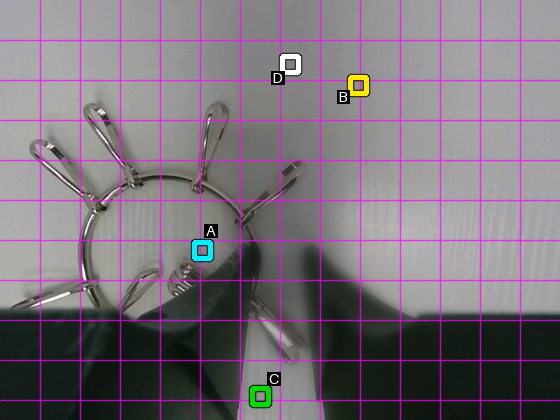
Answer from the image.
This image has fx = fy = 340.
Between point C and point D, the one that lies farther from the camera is point C.
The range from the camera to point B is 13.7 centimeters.
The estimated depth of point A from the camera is 15.2 centimeters.
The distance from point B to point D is 2.9 centimeters.
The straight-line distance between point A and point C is 7.7 centimeters.
